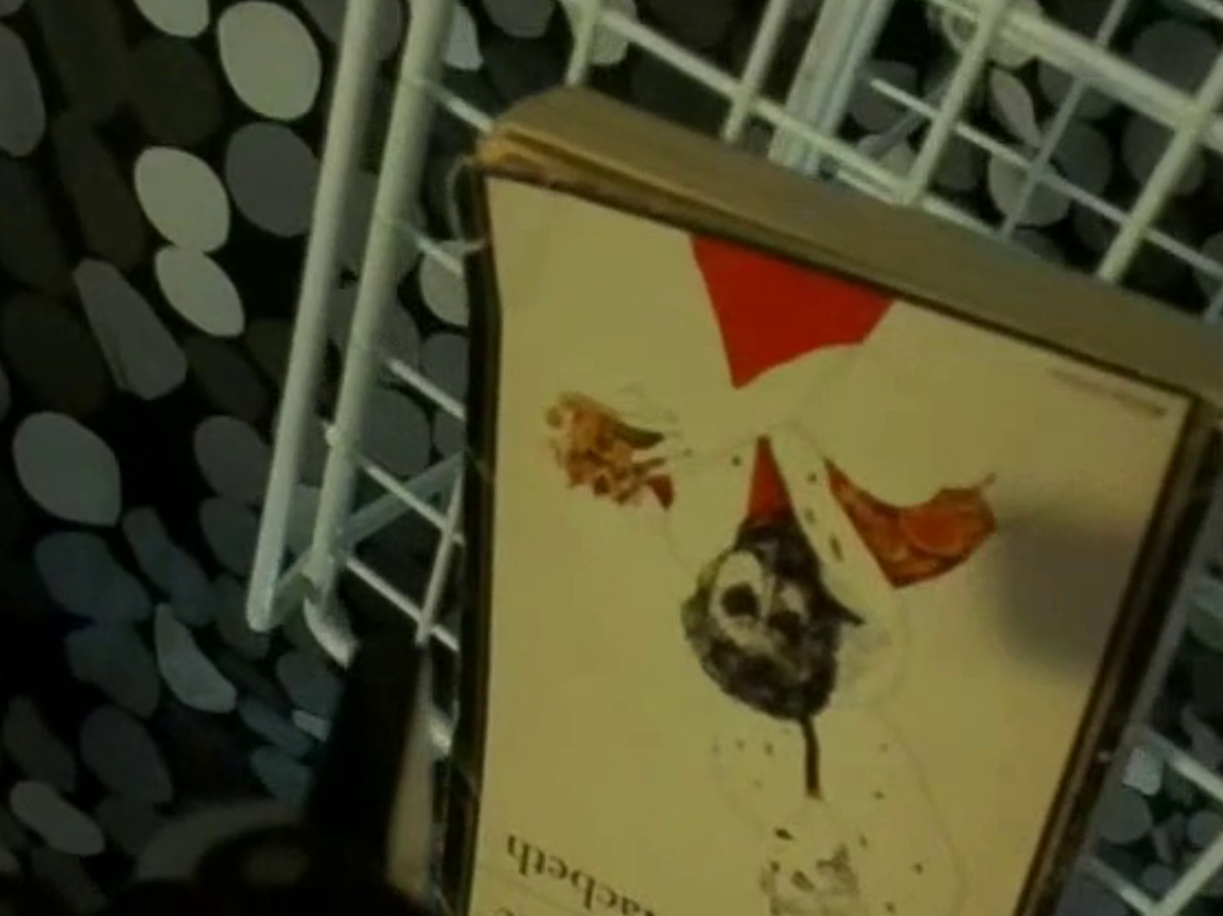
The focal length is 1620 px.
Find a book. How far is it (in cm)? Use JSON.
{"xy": [857, 449], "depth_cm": 21.0}
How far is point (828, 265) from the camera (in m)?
0.199
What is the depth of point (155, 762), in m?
1.110
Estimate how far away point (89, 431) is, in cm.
95.4
